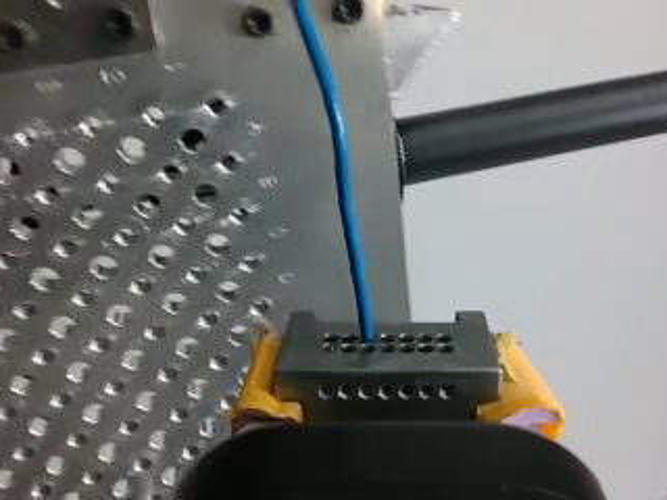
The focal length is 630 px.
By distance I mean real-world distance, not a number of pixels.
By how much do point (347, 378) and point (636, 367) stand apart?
1.254 metres

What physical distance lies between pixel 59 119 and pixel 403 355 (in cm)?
15.1

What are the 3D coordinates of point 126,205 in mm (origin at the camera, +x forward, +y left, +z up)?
(224, 72, 15)

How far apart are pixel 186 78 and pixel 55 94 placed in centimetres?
4.1

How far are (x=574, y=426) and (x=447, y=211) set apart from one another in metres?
0.543

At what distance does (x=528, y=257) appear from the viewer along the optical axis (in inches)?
42.12

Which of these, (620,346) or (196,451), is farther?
(620,346)

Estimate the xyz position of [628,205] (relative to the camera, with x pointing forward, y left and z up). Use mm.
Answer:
(1068, -514, 78)

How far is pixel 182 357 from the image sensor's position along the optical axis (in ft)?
0.820

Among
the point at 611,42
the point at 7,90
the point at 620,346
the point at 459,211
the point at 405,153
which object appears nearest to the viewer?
the point at 7,90

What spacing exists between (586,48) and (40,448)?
0.876m

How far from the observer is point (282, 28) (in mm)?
212

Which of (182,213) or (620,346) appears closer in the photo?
(182,213)

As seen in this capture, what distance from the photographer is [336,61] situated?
220 millimetres

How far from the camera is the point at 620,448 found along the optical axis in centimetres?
126.5

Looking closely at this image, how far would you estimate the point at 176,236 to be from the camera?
9.12 inches

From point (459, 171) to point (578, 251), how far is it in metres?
0.891

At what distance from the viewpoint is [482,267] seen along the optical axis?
1062mm

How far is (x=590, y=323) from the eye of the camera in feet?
3.736

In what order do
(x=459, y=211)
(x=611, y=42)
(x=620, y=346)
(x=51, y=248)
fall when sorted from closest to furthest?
(x=51, y=248) → (x=611, y=42) → (x=459, y=211) → (x=620, y=346)

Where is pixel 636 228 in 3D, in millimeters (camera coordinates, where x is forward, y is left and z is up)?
(1087, -539, 39)

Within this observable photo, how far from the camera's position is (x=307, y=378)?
11.2 cm

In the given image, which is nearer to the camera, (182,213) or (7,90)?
(7,90)
